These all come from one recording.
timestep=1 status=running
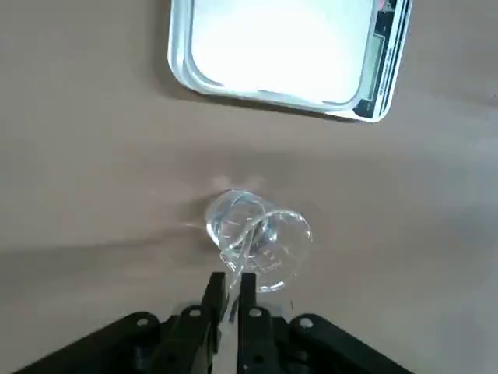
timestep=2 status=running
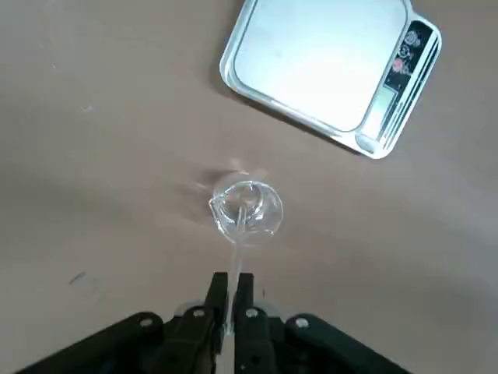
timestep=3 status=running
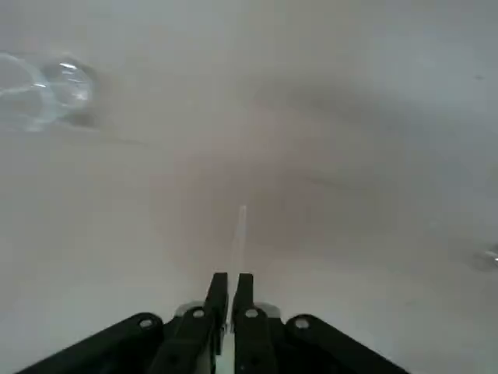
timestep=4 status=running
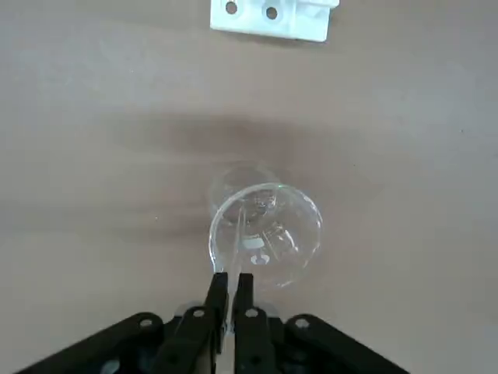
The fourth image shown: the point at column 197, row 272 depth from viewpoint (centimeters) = 30.9
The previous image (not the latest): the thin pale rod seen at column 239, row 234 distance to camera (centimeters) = 49.5
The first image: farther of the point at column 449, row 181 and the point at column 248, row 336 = point at column 449, row 181
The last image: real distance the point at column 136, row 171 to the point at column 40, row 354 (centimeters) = 21.7
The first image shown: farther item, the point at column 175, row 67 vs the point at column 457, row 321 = point at column 457, row 321
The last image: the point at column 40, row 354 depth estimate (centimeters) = 30.4
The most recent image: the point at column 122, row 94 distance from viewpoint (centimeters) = 25.3
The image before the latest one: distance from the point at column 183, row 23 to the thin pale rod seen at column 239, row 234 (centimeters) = 31.2
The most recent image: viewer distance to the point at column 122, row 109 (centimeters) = 25.6
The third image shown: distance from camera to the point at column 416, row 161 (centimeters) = 44.1
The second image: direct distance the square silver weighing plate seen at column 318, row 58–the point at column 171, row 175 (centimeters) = 18.2
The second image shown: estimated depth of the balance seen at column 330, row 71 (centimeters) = 28.2
